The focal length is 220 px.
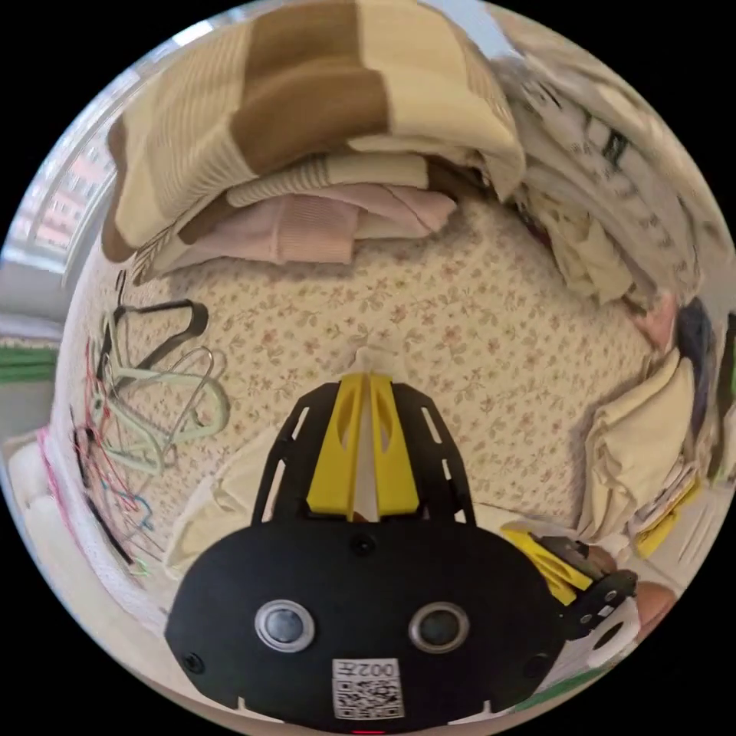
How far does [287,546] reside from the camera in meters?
0.044

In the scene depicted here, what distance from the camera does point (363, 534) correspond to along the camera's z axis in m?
0.048

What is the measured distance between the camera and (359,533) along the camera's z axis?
4.9 centimetres

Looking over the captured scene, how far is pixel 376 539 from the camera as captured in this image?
0.155ft

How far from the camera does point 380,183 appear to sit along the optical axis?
115 millimetres

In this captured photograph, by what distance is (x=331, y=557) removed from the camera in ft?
0.139

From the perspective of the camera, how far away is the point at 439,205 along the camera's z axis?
0.403 feet

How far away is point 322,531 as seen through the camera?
0.048 meters
